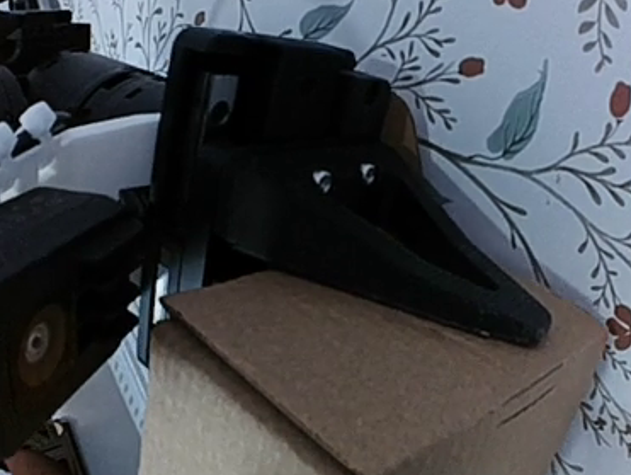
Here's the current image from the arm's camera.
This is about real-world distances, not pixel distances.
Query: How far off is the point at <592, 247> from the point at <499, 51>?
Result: Approximately 6.3 cm
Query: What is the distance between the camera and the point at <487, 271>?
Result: Approximately 13.8 cm
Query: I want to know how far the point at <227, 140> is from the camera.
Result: Approximately 14.6 cm
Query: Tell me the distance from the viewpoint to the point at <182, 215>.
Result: Approximately 14.5 cm
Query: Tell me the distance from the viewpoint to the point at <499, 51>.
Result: Approximately 16.0 cm
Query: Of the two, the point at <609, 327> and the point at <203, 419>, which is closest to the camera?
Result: The point at <203, 419>
